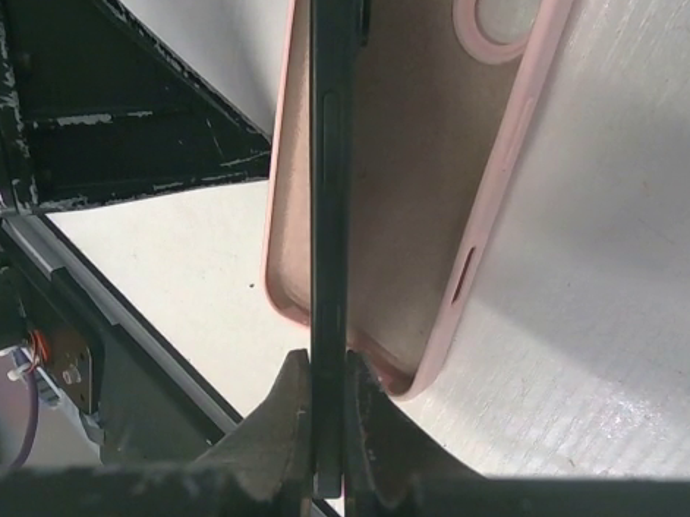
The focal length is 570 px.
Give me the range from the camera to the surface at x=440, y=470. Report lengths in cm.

7.6

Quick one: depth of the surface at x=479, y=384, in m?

0.174

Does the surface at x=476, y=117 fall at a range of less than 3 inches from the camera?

No.

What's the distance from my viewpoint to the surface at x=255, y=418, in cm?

9.7

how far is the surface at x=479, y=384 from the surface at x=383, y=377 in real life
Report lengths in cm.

3.2

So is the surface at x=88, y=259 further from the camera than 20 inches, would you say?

No.

